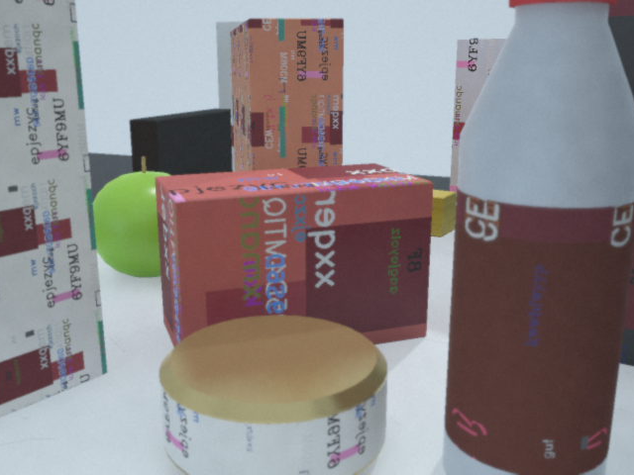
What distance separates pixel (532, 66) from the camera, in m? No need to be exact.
Looks like 0.19 m.
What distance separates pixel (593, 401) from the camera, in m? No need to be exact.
Looks like 0.21 m.
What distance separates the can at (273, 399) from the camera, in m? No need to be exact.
Looks like 0.22 m.
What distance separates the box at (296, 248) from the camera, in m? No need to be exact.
Looks like 0.32 m.
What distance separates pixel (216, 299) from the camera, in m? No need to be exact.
Looks like 0.31 m.
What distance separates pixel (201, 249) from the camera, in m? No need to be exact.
Looks like 0.30 m.
